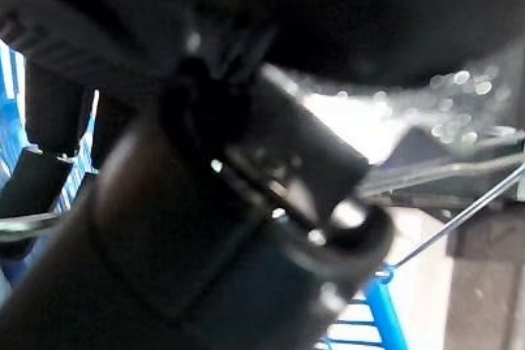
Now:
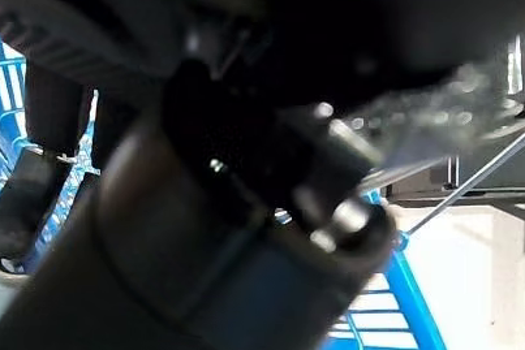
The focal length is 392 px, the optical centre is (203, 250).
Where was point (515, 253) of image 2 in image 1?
[437, 255]
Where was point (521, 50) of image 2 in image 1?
hidden
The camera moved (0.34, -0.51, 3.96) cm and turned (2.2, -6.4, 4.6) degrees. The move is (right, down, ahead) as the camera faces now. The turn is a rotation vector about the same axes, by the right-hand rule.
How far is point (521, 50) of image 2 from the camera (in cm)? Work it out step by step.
Same point in image 1: hidden, so can't triangulate
Estimated depth ≈ 45.5 cm
